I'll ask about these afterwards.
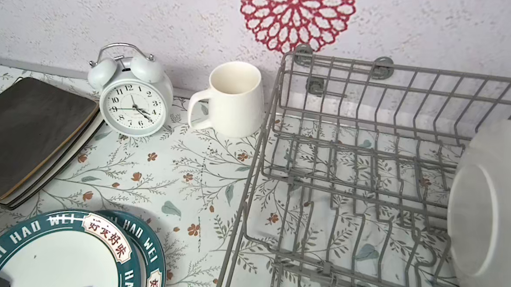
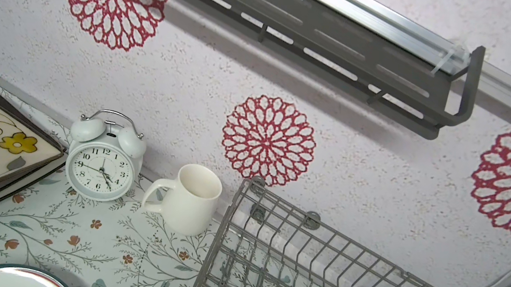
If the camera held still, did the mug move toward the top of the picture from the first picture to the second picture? no
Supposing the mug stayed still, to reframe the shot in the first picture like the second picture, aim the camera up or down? up
